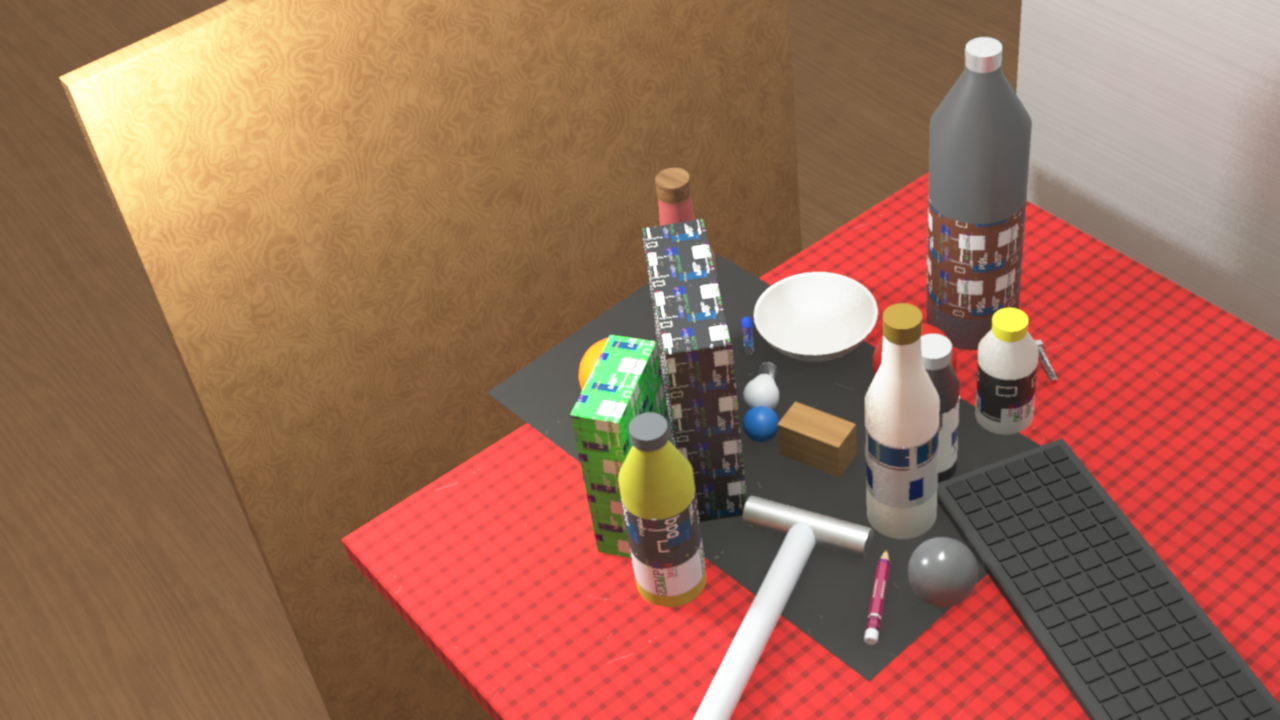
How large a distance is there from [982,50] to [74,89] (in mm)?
770

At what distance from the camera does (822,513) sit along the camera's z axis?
4.617 ft

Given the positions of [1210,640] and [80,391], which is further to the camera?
[80,391]

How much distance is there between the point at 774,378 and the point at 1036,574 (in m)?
0.322

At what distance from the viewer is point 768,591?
1.320 metres

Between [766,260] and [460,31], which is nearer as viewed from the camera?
[460,31]

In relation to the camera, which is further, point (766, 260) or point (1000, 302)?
point (766, 260)

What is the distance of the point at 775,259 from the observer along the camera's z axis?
2103 millimetres

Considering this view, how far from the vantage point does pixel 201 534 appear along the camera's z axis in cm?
262.1

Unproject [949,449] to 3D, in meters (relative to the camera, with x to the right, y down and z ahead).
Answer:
(0.269, 0.078, 1.393)

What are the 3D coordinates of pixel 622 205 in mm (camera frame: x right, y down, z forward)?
(-20, -180, 1866)

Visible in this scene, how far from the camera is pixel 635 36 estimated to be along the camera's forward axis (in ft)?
5.725

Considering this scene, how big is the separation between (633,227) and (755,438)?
1.654ft

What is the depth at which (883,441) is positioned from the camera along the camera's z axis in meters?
1.302

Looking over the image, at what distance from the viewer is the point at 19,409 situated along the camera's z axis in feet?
9.490

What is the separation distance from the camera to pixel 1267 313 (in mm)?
1657

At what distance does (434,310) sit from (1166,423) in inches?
30.55
